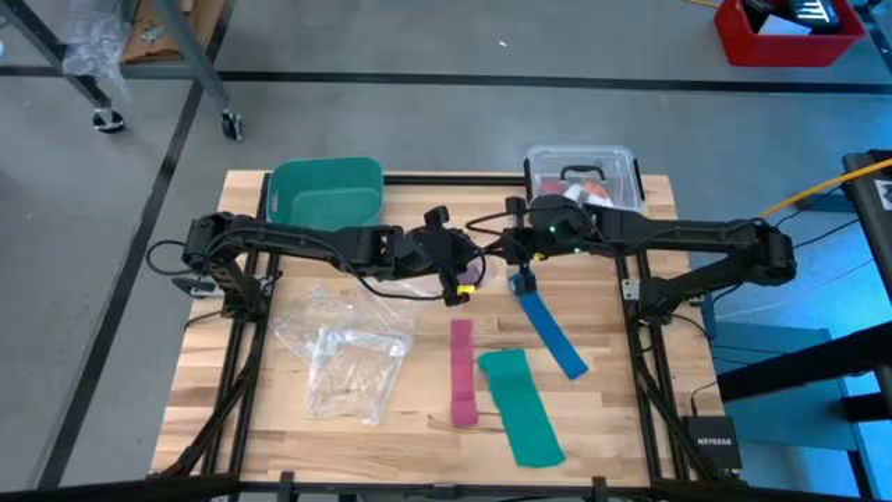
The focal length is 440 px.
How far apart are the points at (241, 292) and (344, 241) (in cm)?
31.7
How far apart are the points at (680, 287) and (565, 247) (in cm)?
27.9
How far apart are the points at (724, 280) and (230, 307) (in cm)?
94.2
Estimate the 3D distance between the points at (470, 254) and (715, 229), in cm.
38.2
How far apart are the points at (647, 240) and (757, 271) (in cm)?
17.2
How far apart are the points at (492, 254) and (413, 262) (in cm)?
21.8
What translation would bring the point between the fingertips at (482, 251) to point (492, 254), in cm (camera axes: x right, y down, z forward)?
1.7, 0.5, -2.5
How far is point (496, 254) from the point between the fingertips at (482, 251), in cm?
4.0
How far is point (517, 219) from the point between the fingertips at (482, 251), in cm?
9.9
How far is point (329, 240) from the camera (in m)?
0.696
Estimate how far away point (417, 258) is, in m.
0.681
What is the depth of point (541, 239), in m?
0.783
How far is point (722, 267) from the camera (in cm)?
78.0
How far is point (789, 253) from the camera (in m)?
0.689
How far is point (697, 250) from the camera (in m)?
0.699
